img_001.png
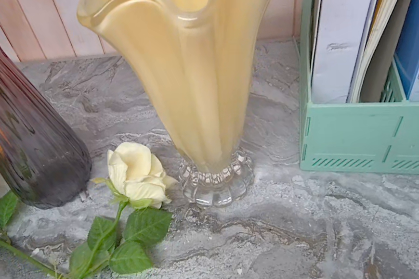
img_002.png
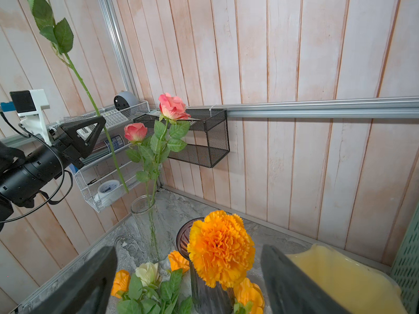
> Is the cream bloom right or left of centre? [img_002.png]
Left.
